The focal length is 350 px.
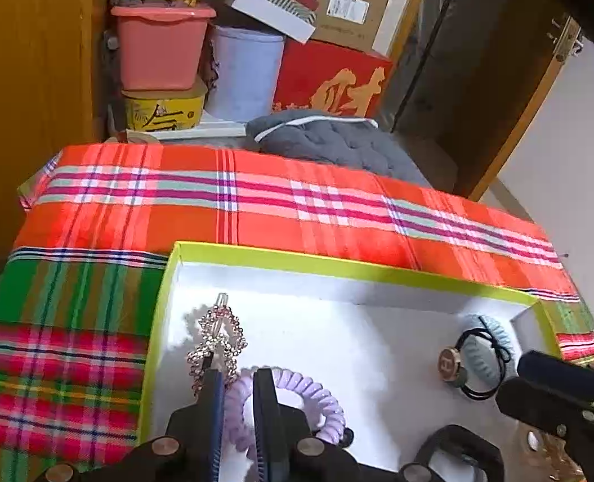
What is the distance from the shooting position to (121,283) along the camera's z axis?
167 millimetres

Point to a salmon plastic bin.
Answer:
(161, 46)

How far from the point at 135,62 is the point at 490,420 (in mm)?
809

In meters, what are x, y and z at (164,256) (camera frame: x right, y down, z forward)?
(-0.075, 0.008, 0.188)

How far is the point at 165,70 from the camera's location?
0.667 meters

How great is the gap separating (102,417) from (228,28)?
839mm

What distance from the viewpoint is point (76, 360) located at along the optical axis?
0.427ft

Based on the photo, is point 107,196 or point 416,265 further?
point 416,265

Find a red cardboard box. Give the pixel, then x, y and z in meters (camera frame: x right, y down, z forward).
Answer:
(330,81), at (0.119, -0.494, 0.991)

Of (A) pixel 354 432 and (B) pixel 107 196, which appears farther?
(B) pixel 107 196

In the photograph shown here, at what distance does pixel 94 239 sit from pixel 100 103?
1.665 ft

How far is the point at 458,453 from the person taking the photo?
146 millimetres

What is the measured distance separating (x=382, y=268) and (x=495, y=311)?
4.76 inches

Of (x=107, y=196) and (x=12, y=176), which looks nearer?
(x=107, y=196)

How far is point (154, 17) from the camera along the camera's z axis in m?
0.553

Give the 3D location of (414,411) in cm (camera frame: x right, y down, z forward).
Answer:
(6.8, 9.0, 16.6)

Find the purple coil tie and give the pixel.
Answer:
(318, 399)

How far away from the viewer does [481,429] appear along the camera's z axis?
171 millimetres

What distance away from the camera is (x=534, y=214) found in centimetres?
157.9

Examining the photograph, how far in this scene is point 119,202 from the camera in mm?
207
